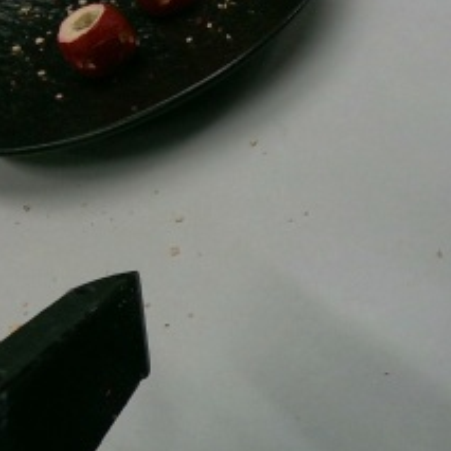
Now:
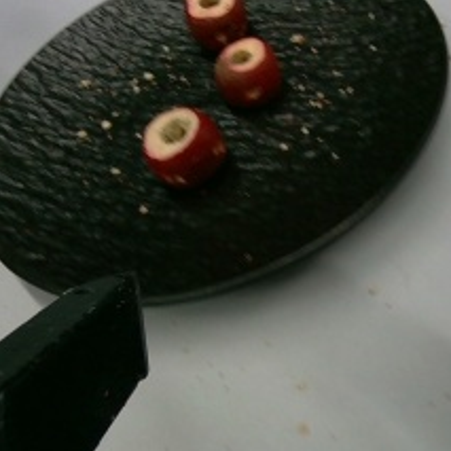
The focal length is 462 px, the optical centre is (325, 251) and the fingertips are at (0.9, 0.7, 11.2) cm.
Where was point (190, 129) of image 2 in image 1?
[97, 17]
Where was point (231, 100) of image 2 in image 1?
[150, 9]
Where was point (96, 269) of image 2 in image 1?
[5, 134]
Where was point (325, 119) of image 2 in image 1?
[227, 15]
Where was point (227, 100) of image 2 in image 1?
[147, 10]
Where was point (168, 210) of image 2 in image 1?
[80, 95]
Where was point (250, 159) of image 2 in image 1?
[159, 52]
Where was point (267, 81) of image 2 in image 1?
out of view
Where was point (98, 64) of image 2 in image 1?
out of view
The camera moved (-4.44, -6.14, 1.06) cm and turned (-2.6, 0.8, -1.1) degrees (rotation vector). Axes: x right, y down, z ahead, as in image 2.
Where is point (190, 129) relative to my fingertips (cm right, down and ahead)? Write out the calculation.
Match in image 1: (97, 17)
Lens distortion: small
Without the rotation = (97, 17) rotated by (2.6, -0.8, 1.1) degrees = (88, -16)
Parallax in y = -16 - 129 = -145 px
Pixels from centre = -16 - 251 = -267 px
Depth = (focal length · move down - pixels from centre · move ahead) / parallax = (462 · (-6.14) - (-267) · 1.06) / (-145) = (-2836.68 - (-283.02)) / (-145) = -2553.66 / (-145) = 17.6 cm
Right of the camera = (x - centre x) · depth / focal length = (190 - 325) · 17.6 / 462 = -5.1 cm
Down from the camera = (y - centre y) · depth / focal length = (129 - 251) · 17.6 / 462 = -4.6 cm
Offset = (right, down, depth) - fingertips = (-5.1, -4.6, 17.6) - (0.9, 0.7, 11.2) = (-6.0, -5.3, 6.4) cm
Would closing now pinch that exact spot? no
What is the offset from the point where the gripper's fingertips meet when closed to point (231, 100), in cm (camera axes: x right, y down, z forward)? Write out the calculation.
Match in image 1: (150, 9)
Lens distortion: small
Without the rotation = (150, 9) rotated by (2.6, -0.8, 1.1) degrees = (143, -23)
Parallax in y = -23 - 100 = -123 px
Pixels from centre = -23 - 251 = -274 px
Depth = (focal length · move down - pixels from centre · move ahead) / parallax = (462 · (-6.14) - (-274) · 1.06) / (-123) = (-2836.68 - (-290.44)) / (-123) = -2546.24 / (-123) = 20.7 cm
Right of the camera = (x - centre x) · depth / focal length = (231 - 325) · 20.7 / 462 = -4.2 cm
Down from the camera = (y - centre y) · depth / focal length = (100 - 251) · 20.7 / 462 = -6.8 cm
Offset = (right, down, depth) - fingertips = (-4.2, -6.8, 20.7) - (0.9, 0.7, 11.2) = (-5.1, -7.5, 9.5) cm
Would closing now pinch that exact spot? no
